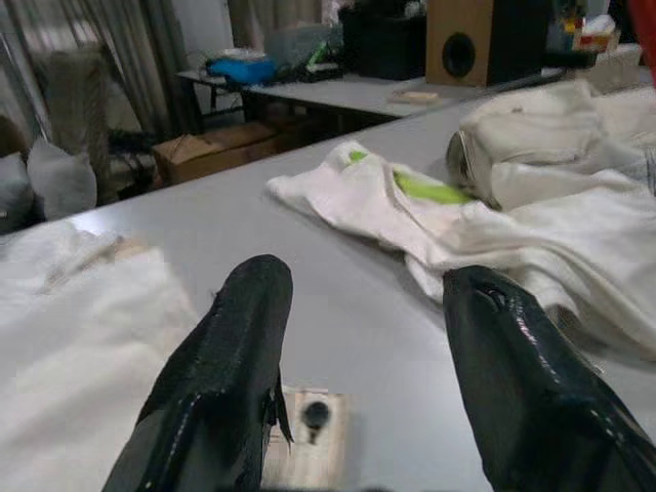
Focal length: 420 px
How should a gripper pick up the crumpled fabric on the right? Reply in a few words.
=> Pinch a raised fold, lift gently.
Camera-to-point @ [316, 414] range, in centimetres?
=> 24.7 cm
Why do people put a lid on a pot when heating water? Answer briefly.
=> To trap heat so it boils sooner.
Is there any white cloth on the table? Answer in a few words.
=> Yes, there is.
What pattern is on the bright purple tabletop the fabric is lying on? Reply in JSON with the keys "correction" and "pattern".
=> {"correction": "The tabletop is light grey, not bright purple.", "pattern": "none, it looks plain"}
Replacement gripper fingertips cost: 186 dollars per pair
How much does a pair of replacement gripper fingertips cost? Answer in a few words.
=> 186 dollars
